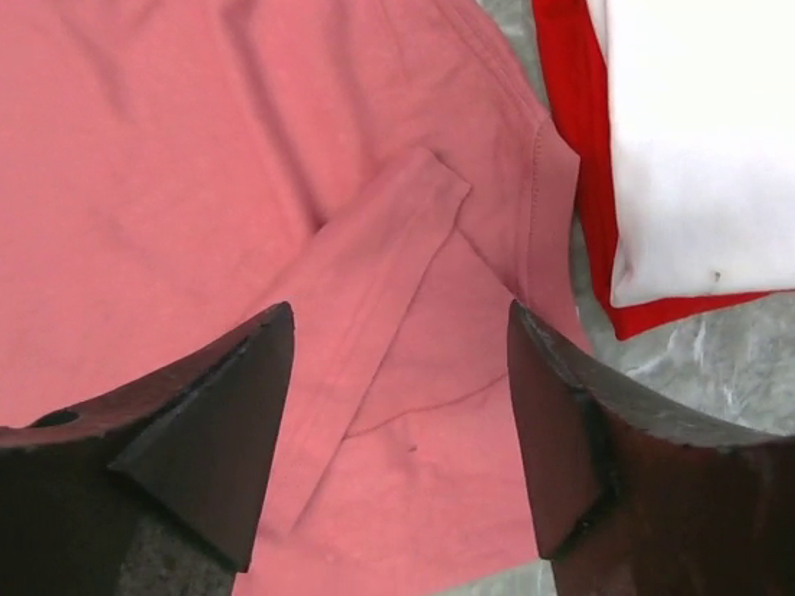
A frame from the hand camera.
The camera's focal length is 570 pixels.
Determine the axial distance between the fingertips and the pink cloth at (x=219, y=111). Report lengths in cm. About 14.1 cm.
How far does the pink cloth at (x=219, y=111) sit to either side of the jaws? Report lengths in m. Left by 0.091 m.
